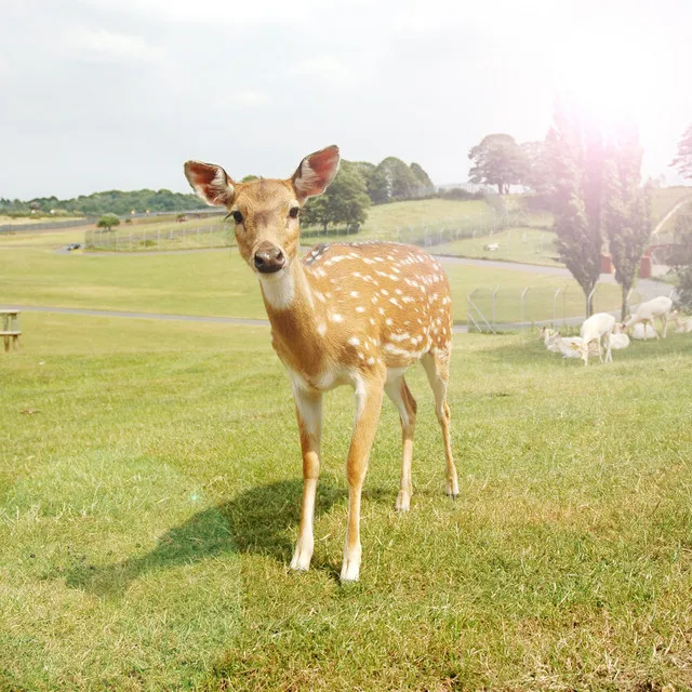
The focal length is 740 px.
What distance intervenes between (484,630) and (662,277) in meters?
40.1

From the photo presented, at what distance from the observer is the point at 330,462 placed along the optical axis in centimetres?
807

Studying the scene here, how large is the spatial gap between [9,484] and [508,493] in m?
4.89

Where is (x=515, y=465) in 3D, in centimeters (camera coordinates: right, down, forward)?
(176, 124, 773)

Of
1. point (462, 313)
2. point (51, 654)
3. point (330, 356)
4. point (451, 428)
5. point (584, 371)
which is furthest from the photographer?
point (462, 313)

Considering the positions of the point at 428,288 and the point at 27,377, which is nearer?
the point at 428,288

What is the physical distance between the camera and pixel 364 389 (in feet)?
18.1

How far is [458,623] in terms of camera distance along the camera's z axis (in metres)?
4.59

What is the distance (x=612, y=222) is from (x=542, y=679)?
31890 millimetres

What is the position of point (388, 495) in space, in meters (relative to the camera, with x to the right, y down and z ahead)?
(0.41, 1.42, 7.07)

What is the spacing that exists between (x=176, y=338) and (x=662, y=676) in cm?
2632

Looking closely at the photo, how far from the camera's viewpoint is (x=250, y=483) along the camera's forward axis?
23.7ft

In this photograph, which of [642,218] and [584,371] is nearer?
[584,371]

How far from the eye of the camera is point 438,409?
283 inches

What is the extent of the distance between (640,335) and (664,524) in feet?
63.6

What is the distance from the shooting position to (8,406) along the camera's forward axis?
14.4 m

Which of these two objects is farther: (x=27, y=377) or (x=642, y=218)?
(x=642, y=218)

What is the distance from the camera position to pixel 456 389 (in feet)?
45.4

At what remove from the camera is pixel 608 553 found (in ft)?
17.9

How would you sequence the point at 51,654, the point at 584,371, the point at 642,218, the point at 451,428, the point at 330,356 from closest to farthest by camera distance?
the point at 51,654
the point at 330,356
the point at 451,428
the point at 584,371
the point at 642,218

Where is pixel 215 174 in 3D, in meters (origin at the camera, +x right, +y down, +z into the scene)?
(-0.88, -1.16, 5.03)

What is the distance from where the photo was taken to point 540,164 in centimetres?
3538

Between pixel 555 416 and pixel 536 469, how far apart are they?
2.59 meters
